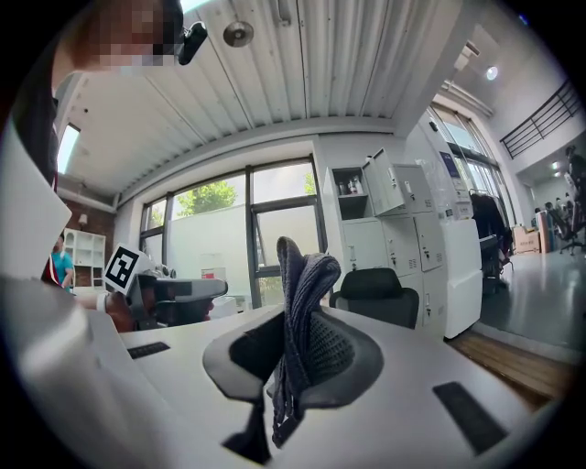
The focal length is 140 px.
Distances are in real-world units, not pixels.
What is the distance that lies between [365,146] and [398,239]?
55.35 inches

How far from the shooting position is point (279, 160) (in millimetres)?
1918

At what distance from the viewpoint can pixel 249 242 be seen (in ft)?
5.564

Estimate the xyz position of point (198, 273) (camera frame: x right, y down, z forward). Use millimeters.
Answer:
(-1470, 562, 1793)

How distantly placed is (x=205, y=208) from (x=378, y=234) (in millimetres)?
2313

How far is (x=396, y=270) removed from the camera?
85.3 centimetres

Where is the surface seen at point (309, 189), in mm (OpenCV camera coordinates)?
(185, -642, 1846)

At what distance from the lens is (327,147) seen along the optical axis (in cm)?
158.2

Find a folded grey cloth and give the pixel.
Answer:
(308,267)

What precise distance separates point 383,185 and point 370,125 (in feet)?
4.521

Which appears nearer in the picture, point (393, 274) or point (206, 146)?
point (393, 274)

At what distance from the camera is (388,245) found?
893 millimetres

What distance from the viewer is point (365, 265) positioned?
2.907 ft

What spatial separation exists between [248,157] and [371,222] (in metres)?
1.768

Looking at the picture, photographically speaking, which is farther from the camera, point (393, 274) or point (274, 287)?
point (274, 287)

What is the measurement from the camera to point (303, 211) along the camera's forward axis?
6.004 feet

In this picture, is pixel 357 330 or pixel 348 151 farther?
pixel 348 151

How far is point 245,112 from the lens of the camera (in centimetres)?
132.3
